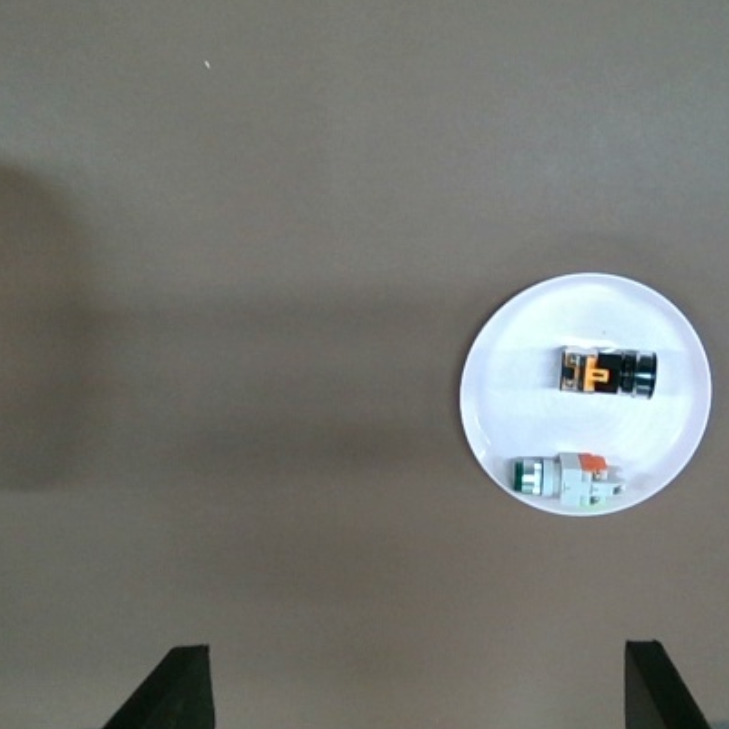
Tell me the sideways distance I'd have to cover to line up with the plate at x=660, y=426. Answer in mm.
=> 164 millimetres right
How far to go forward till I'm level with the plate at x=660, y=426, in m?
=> 0.374 metres
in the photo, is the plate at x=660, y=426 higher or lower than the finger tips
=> higher
